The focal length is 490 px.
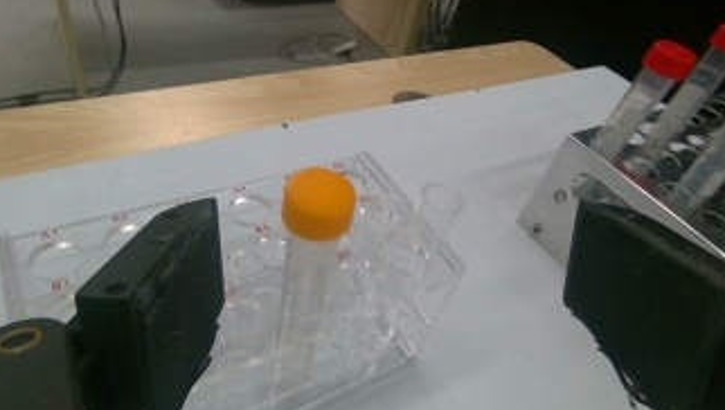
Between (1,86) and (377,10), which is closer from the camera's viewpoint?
(1,86)

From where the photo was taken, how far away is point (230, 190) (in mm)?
205

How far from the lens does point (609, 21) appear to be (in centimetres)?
110.6

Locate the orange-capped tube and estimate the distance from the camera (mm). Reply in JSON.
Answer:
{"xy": [316, 262], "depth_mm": 149}

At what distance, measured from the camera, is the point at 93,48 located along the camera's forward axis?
1622 mm

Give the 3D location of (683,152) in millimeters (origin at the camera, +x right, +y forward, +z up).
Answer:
(193, 301, 32)

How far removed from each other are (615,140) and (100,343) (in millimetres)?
286

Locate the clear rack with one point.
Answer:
(397, 325)

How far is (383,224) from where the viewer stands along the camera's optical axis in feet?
0.683

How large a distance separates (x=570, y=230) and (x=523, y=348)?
0.085m

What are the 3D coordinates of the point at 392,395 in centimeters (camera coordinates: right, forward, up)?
(1.4, 22.9, -9.0)

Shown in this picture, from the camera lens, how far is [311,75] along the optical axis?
46.9 centimetres

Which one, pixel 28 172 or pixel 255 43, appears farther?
pixel 255 43

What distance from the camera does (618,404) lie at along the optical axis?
0.820 ft

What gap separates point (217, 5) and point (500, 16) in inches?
50.07

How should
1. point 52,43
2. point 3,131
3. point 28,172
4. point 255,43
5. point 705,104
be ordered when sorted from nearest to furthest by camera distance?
point 28,172
point 3,131
point 705,104
point 52,43
point 255,43

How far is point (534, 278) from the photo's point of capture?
303 millimetres

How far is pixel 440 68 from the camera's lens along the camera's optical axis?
1.742ft

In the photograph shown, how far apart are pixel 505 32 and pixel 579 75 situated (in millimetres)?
909
